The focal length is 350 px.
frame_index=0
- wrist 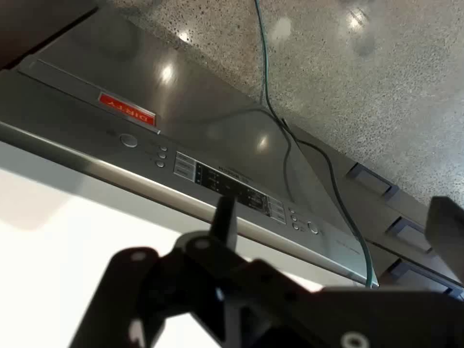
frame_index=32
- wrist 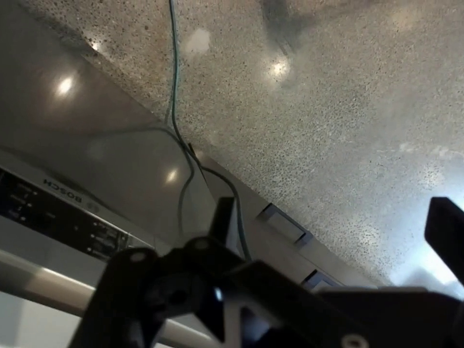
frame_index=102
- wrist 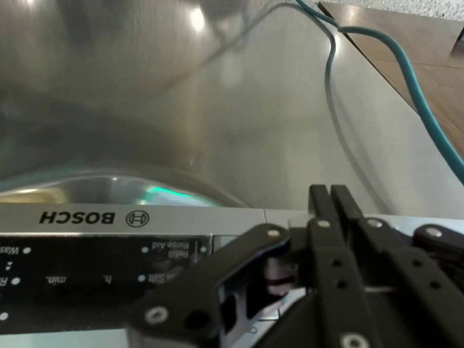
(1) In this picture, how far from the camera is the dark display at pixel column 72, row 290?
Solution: 6.4 inches
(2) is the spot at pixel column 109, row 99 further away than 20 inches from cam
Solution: No
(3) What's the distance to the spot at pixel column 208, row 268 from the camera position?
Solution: 4.1 inches
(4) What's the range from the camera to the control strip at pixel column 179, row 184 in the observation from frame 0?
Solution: 16.9 inches
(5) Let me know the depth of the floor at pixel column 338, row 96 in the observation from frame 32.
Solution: 46.4 inches
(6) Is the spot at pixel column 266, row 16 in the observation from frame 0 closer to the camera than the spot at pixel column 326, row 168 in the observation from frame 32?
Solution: Yes
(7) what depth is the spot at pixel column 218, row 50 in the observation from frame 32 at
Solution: 39.9 inches
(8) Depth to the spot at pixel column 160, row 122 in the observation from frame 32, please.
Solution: 37.6 inches
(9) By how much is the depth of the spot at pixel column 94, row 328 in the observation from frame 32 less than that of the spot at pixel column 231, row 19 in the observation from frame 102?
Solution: 19.3 inches
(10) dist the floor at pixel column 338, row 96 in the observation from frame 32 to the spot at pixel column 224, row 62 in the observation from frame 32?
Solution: 16.2 inches
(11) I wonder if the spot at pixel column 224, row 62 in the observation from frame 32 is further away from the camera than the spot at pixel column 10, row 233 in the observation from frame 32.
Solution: Yes
